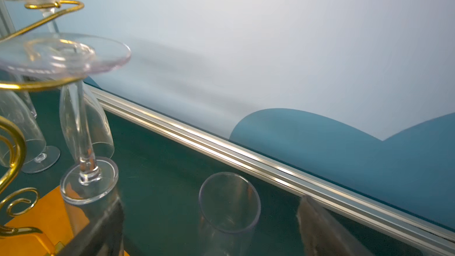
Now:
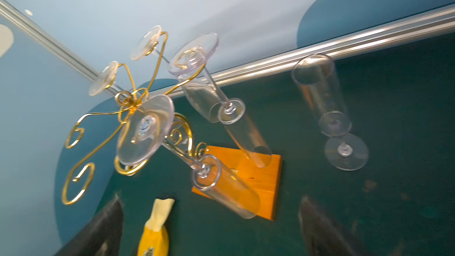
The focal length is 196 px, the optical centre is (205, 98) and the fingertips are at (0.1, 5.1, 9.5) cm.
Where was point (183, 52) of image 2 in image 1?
[58, 40]
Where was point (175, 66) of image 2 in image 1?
[22, 49]
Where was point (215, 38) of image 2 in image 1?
[125, 55]
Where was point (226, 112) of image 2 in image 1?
[82, 179]
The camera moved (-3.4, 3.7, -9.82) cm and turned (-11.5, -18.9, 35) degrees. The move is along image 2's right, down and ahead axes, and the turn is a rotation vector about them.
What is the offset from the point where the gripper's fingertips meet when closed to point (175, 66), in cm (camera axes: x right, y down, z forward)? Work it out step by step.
Same point in image 1: (22, 49)
Lens distortion: small
Corrected for the turn = (22, 49) rotated by (11.5, 18.9, -35) degrees = (107, 100)
Shift in x = 107 - 175 = -68 px
Pixels from centre = 107 - 205 = -98 px
Depth = (focal length · move right - pixels from centre · move ahead) / shift = (196 · (-3.4) - (-98) · (-9.82)) / (-68) = (-666.4 - 962.36) / (-68) = -1628.76 / (-68) = 24.0 cm
Right of the camera ≈ -3.7 cm
Down from the camera ≈ -3.6 cm
Offset = (right, down, depth) - fingertips = (-3.7, -3.6, 24.0) - (0.1, 5.1, 9.5) = (-3.8, -8.7, 14.5) cm
Would the fingertips close on that exact spot? no
